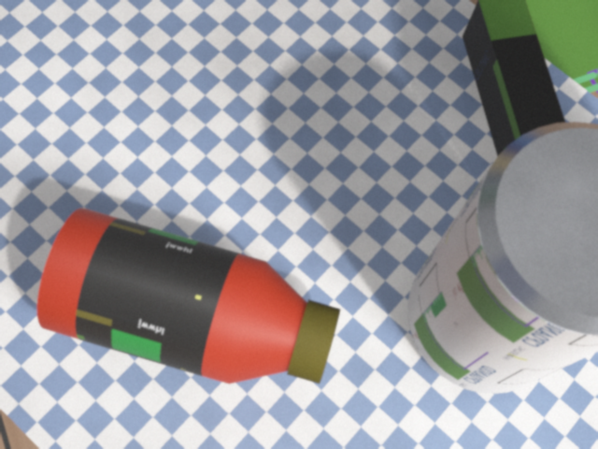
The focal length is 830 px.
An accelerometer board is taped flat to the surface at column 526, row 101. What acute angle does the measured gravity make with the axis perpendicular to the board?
about 0 degrees

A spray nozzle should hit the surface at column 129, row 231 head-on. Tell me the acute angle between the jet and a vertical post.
about 43 degrees

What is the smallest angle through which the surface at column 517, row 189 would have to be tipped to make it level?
about 0 degrees

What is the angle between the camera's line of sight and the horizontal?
about 70 degrees

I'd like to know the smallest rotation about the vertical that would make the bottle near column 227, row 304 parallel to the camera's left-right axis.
about 16 degrees

